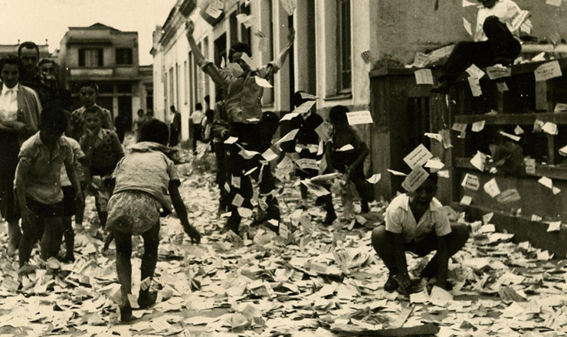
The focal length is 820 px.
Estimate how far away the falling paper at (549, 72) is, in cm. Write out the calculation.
Edge pixels: (534, 75), (560, 67)
True span ≈ 24.5 cm
Apparent span = √((560 - 534)² + (75 - 67)²) = 27 px
Distance = focal length · true span / apparent span = 820 · 24.5 / 27 = 744.1 cm
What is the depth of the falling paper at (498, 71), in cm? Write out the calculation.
Edge pixels: (486, 74), (511, 68)
True span ≈ 24.7 cm
Apparent span = √((511 - 486)² + (74 - 68)²) = 26 px
Distance = focal length · true span / apparent span = 820 · 24.7 / 26 = 779.0 cm
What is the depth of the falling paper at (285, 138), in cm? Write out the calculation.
Edge pixels: (277, 146), (299, 129)
True span ≈ 28.2 cm
Apparent span = √((299 - 277)² + (146 - 129)²) = 28 px
Distance = focal length · true span / apparent span = 820 · 28.2 / 28 = 825.9 cm
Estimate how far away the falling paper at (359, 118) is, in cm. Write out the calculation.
Edge pixels: (347, 119), (371, 117)
True span ≈ 21.9 cm
Apparent span = √((371 - 347)² + (119 - 117)²) = 24 px
Distance = focal length · true span / apparent span = 820 · 21.9 / 24 = 748.2 cm
